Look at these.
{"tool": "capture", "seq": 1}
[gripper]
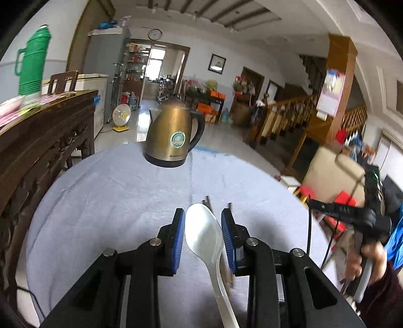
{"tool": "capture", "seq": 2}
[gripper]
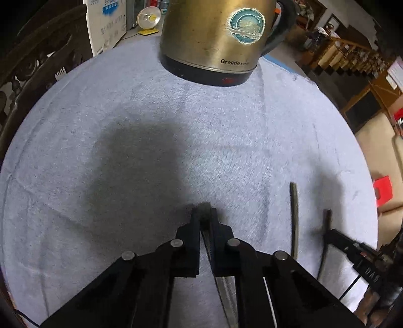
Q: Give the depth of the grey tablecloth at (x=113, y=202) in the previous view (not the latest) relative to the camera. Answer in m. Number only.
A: 0.32
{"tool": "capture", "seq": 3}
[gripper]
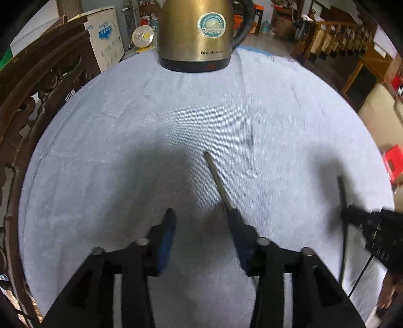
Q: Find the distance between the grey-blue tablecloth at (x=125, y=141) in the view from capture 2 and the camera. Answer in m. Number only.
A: 0.14
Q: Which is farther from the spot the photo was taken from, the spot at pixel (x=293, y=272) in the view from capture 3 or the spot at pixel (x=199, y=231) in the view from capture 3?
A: spot at pixel (x=199, y=231) in the view from capture 3
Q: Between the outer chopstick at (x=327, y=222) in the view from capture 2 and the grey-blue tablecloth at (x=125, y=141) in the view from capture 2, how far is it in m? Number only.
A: 0.27
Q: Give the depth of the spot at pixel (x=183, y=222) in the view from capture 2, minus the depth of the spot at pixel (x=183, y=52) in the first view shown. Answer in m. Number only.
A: -3.27
